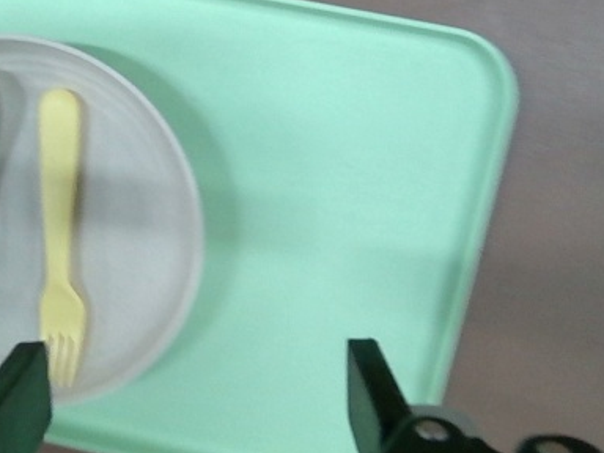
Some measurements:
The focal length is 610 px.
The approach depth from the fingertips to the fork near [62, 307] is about 6.5 inches.
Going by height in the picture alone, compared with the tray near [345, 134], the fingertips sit lower.
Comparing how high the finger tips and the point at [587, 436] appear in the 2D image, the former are higher.
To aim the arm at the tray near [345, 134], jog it 2.6 inches to the right and 1.7 inches up.
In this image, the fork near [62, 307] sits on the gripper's left.
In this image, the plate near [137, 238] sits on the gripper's left.
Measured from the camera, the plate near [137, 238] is 12.9 inches away.
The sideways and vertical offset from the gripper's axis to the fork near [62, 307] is 3.3 inches to the left and 2.1 inches down.
